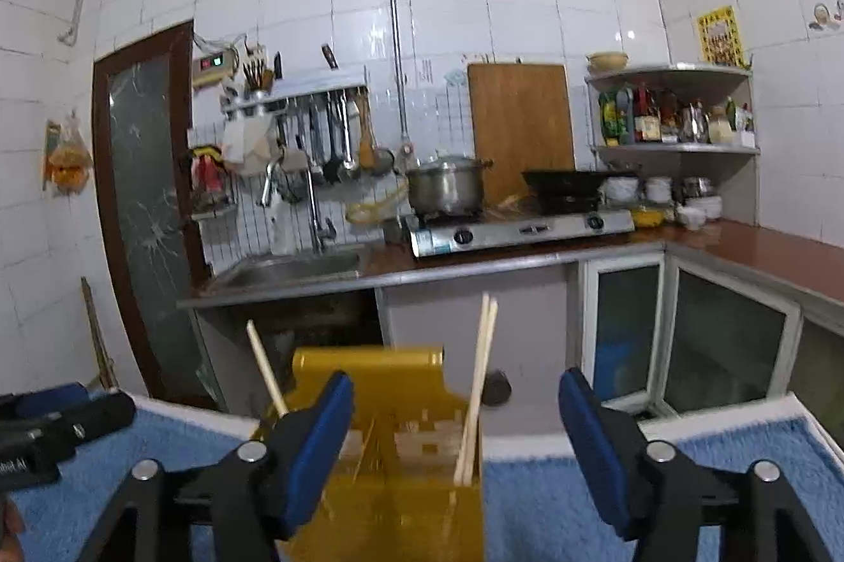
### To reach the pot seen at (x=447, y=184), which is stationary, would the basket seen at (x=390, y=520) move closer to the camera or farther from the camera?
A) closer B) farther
B) farther

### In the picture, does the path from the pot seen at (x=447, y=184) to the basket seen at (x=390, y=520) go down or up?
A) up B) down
B) down

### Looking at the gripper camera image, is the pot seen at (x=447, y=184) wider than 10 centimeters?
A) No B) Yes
B) Yes

